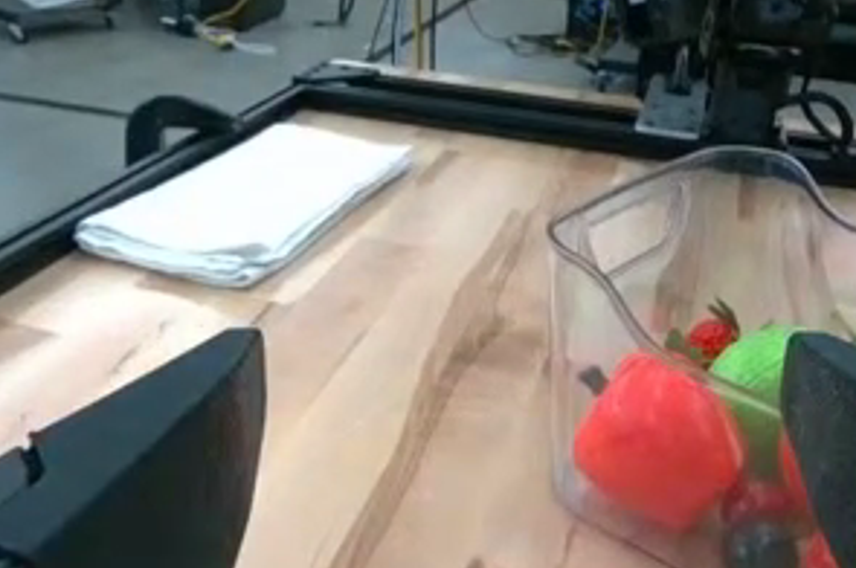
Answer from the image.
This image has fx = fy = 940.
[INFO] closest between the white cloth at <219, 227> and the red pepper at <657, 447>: the red pepper
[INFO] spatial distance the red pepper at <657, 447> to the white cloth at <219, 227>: 337 mm
